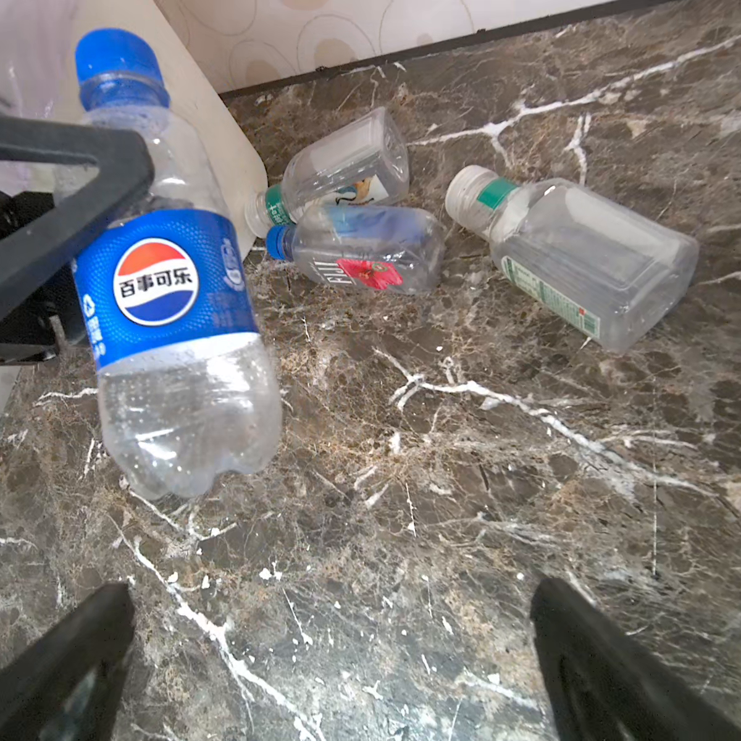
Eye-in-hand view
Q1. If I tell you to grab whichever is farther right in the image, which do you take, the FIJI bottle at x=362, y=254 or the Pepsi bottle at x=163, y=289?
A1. the FIJI bottle

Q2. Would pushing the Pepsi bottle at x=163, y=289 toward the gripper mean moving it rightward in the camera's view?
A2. yes

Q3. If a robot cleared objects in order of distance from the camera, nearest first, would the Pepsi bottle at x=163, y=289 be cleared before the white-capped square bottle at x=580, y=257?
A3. yes

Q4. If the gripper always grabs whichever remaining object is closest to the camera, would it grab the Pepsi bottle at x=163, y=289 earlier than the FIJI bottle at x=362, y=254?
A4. yes

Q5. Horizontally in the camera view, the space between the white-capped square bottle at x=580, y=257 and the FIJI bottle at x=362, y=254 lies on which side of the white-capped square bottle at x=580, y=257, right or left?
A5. left

